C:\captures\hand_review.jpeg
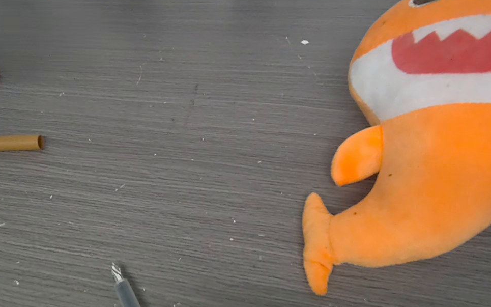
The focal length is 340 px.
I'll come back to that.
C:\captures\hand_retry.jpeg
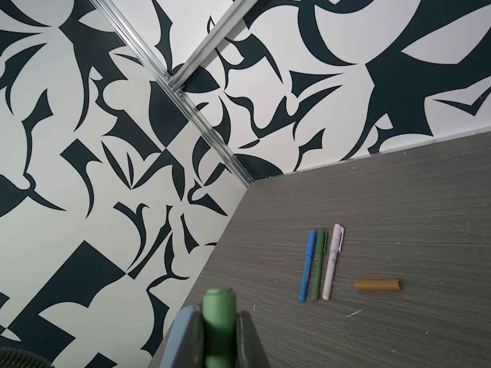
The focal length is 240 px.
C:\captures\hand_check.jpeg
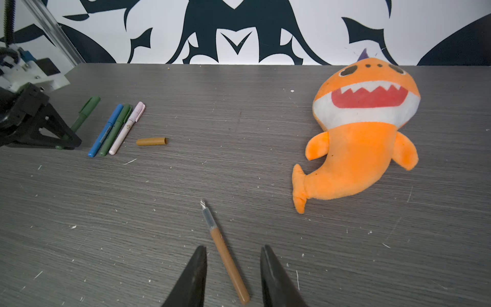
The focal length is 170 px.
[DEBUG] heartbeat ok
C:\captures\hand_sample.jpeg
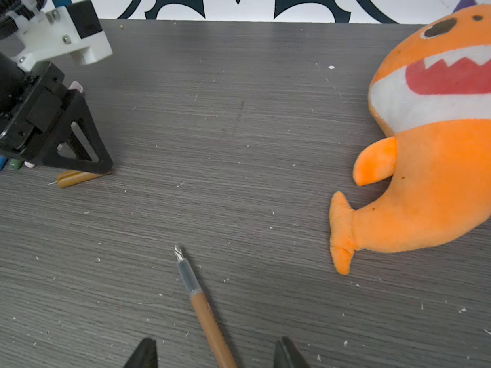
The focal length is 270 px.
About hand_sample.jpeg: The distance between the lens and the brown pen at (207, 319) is 0.195 meters.
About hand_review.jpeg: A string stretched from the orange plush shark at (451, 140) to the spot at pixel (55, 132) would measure 0.308 meters.
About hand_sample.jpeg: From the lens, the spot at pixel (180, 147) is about 0.306 meters away.
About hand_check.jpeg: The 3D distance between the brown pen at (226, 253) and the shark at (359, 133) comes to 0.213 meters.
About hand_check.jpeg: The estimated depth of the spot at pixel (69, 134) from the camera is 0.312 meters.
